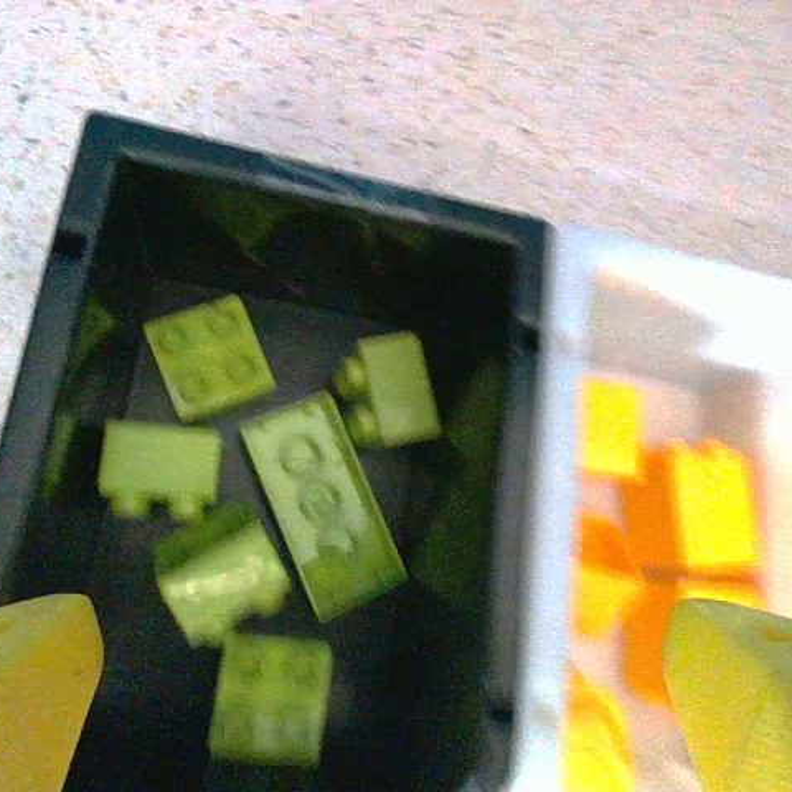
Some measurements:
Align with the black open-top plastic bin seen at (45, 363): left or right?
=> left
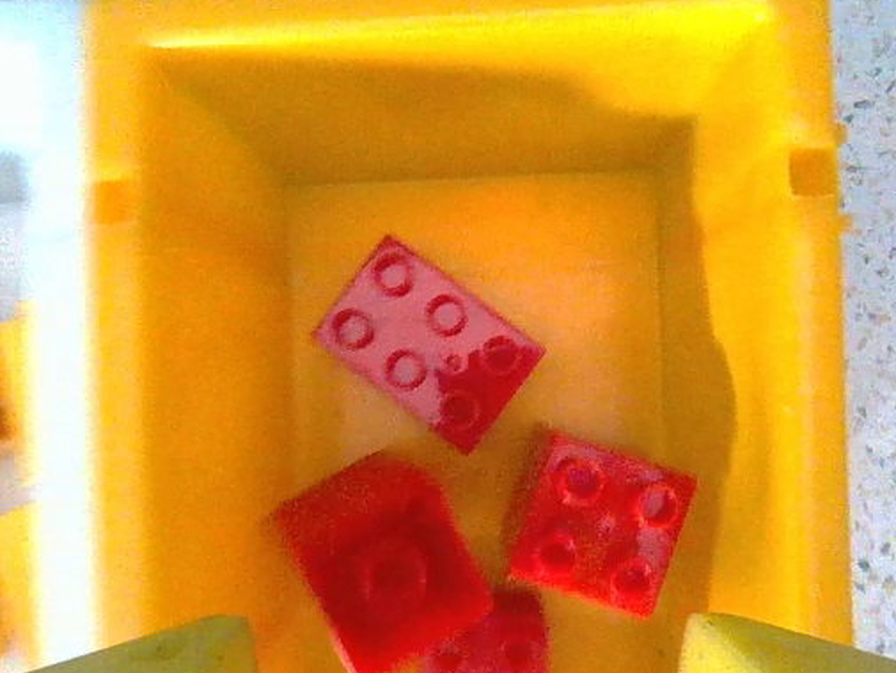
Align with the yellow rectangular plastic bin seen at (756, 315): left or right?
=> right
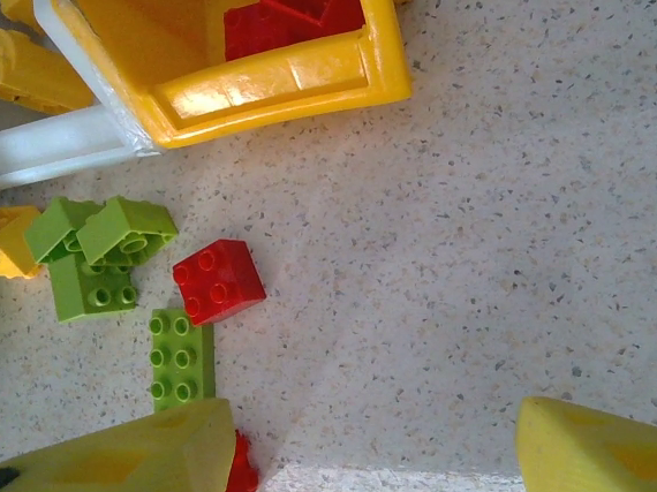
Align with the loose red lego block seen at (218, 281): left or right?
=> left
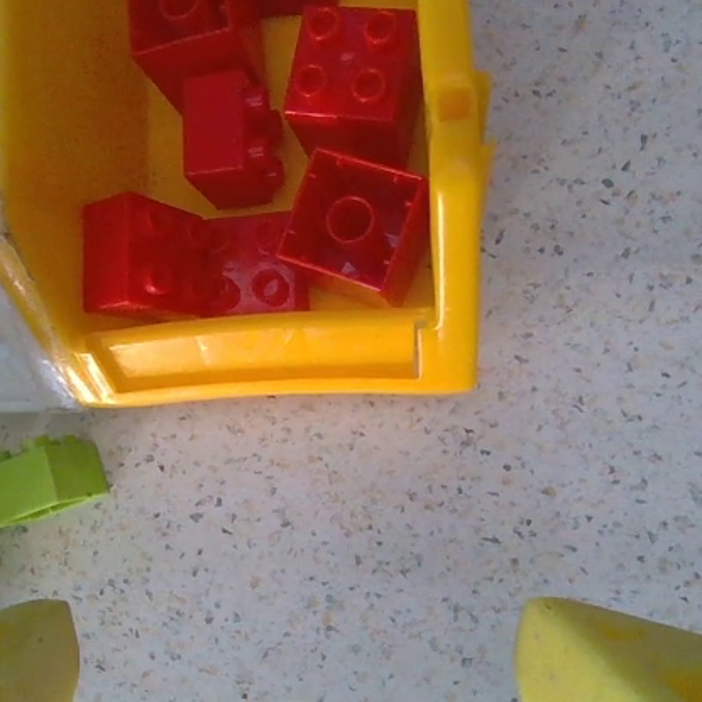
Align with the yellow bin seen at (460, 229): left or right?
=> right
